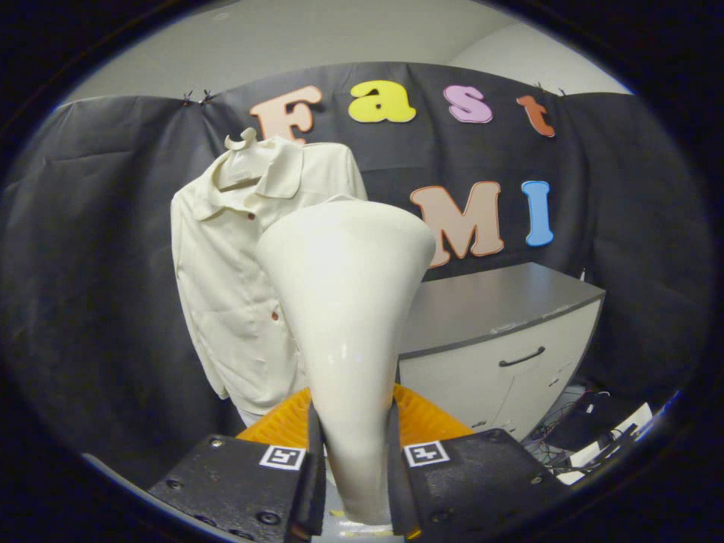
In camera coordinates, the cream garment steamer near <345, 317> has a depth of 10.5 centimetres.
Measured from the camera, the farther of the cream button-up shirt near <231, 279> and the grey-topped white cabinet near <510, 332> is the cream button-up shirt.
The distance between the lens and the spot at pixel <523, 387> is 38.5 centimetres.
The segment joining the grey-topped white cabinet near <510, 332> and the cream button-up shirt near <231, 279> has a length of 50.7 centimetres.
When the spot at pixel <413, 342> and the spot at pixel <507, 178> are compared by camera distance, the farther is the spot at pixel <507, 178>.
For the spot at pixel <379, 184> versus the spot at pixel <266, 148>, the deeper object is the spot at pixel <379, 184>.
From the viewpoint of this photo, the spot at pixel <319, 389> is 10.2 centimetres away.
The cream garment steamer near <345, 317> and the spot at pixel <266, 148> are 43.2 centimetres apart.
